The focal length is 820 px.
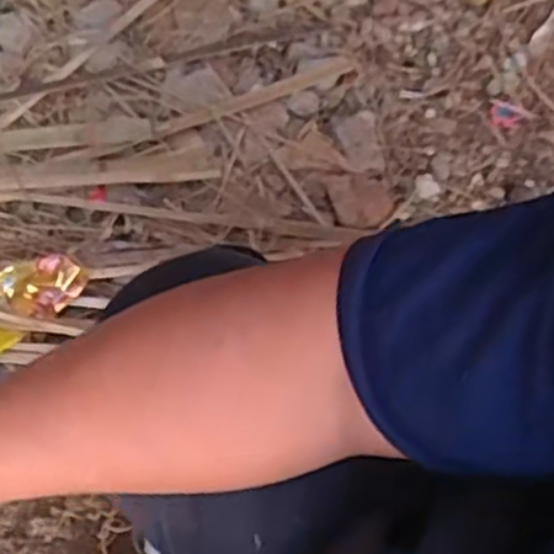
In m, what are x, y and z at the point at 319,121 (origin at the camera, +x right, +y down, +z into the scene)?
(0.049, -0.188, 1.031)

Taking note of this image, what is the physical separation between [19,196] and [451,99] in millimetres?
549

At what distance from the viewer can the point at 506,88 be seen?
1.103 m

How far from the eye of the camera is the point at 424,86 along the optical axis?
1086mm

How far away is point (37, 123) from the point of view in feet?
3.261

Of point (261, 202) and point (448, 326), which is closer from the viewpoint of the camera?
point (448, 326)

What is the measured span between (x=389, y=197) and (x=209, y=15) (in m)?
0.344

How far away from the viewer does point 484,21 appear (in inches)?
44.50

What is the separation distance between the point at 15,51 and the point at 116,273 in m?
0.343

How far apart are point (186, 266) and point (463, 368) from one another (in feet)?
0.768

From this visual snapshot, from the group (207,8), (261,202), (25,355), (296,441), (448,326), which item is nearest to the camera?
(448,326)

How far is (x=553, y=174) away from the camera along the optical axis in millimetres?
1039

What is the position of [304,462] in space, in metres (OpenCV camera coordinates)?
(0.013, 0.091, 0.400)

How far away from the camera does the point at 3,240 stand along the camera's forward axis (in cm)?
92.4

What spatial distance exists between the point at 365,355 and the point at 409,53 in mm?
829

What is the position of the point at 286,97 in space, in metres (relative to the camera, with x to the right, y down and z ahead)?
(0.009, -0.215, 1.021)

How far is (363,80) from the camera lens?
1053mm

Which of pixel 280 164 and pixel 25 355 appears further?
pixel 280 164

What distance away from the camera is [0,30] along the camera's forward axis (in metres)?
1.054

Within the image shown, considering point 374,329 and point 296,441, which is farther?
point 296,441

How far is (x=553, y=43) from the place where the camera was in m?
1.139

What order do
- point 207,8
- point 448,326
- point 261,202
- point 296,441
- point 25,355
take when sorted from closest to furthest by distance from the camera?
1. point 448,326
2. point 296,441
3. point 25,355
4. point 261,202
5. point 207,8

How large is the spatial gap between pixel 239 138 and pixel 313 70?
0.419 ft
